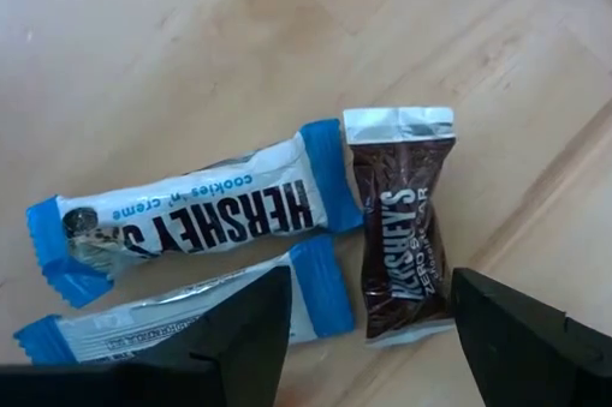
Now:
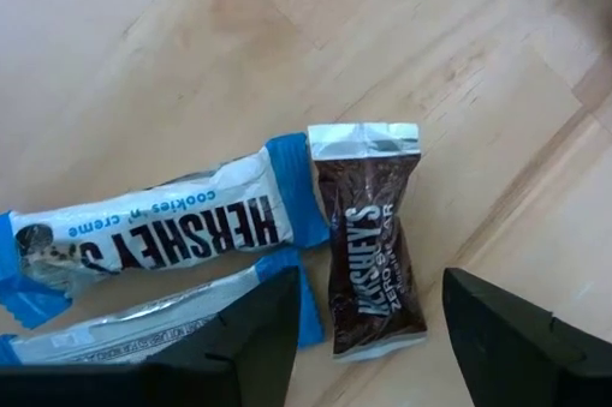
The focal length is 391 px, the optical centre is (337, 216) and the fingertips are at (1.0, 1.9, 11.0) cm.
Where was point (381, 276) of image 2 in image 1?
[415, 261]
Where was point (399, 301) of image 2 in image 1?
[433, 286]
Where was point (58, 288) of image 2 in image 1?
[101, 270]
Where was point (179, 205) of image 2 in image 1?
[217, 189]
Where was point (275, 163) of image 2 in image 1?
[310, 148]
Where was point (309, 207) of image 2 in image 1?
[342, 192]
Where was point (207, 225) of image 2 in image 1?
[243, 208]
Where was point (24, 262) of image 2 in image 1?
[71, 244]
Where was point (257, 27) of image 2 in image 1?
[291, 14]
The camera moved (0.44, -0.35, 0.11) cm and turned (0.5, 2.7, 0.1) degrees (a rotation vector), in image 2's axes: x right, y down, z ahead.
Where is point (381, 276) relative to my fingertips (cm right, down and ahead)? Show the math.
In image 1: (415, 261)
Lens distortion: small
Without the rotation = (415, 261) rotated by (-0.5, -2.7, -0.1) degrees = (396, 264)
Parallax in x = 396 - 381 = 15 px
Pixels from centre = 396 - 337 = 59 px
Depth = (focal length · move right - pixels from centre · move ahead) / parallax = (391 · 0.44 - 59 · 0.11) / 15 = (172.04 - 6.49) / 15 = 165.55 / 15 = 11.0 cm
Right of the camera = (x - centre x) · depth / focal length = (381 - 337) · 11.0 / 391 = 1.2 cm
Down from the camera = (y - centre y) · depth / focal length = (276 - 216) · 11.0 / 391 = 1.7 cm
From the fingertips = (right, down, depth) - fingertips = (1.2, 1.7, 11.0) - (1.0, 1.9, 11.0) = (0.2, -0.2, 0.0) cm
Between the fingers? yes
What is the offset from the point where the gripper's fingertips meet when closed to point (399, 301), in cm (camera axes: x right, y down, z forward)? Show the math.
In image 1: (433, 286)
Lens distortion: small
Without the rotation = (433, 286) rotated by (-0.5, -2.7, -0.1) degrees = (414, 289)
Parallax in x = 414 - 399 = 15 px
Pixels from centre = 414 - 337 = 77 px
Depth = (focal length · move right - pixels from centre · move ahead) / parallax = (391 · 0.44 - 77 · 0.11) / 15 = (172.04 - 8.47) / 15 = 163.57 / 15 = 10.9 cm
Right of the camera = (x - centre x) · depth / focal length = (399 - 337) · 10.9 / 391 = 1.7 cm
Down from the camera = (y - centre y) · depth / focal length = (301 - 216) · 10.9 / 391 = 2.4 cm
From the fingertips = (right, down, depth) - fingertips = (1.7, 2.4, 10.9) - (1.0, 1.9, 11.0) = (0.7, 0.5, -0.1) cm
Between the fingers? yes
